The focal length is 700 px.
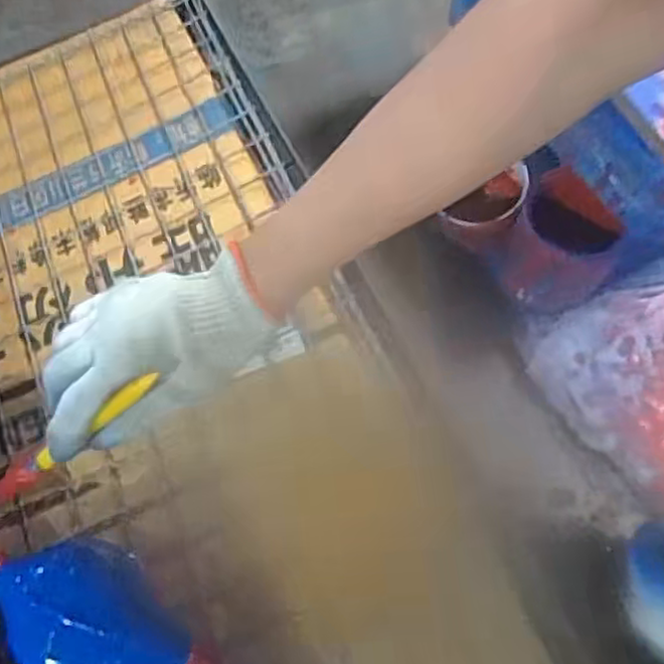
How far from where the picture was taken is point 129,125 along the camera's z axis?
24.65 inches

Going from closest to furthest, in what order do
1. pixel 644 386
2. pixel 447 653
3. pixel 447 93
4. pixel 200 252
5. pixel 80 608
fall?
pixel 447 93
pixel 80 608
pixel 447 653
pixel 200 252
pixel 644 386

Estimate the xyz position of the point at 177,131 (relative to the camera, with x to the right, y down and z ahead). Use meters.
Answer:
(-0.144, -0.187, 0.620)

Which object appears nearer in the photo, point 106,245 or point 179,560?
point 179,560

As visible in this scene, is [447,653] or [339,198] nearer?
[339,198]

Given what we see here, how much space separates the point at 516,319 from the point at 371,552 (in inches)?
10.09

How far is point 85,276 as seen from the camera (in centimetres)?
57.1

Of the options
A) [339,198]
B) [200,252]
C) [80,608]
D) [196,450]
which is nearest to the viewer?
[339,198]

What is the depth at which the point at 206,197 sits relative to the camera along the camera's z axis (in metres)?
0.591

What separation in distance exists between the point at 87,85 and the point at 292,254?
1.328ft

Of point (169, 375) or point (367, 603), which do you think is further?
point (367, 603)

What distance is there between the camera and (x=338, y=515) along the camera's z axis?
1.717ft

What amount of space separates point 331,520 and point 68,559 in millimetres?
188

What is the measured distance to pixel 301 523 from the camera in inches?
20.29

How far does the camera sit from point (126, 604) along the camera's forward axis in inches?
16.17

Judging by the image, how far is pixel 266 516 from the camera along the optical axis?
1.686 feet

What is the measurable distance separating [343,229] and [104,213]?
311 mm

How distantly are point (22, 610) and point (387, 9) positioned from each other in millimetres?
725

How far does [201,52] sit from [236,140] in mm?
116

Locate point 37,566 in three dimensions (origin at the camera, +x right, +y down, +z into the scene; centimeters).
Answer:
(-18.1, 14.3, 41.6)

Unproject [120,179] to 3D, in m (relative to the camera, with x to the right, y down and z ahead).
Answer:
(-0.194, -0.140, 0.607)

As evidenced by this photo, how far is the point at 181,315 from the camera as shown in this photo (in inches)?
15.37

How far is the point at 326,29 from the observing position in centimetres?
81.8
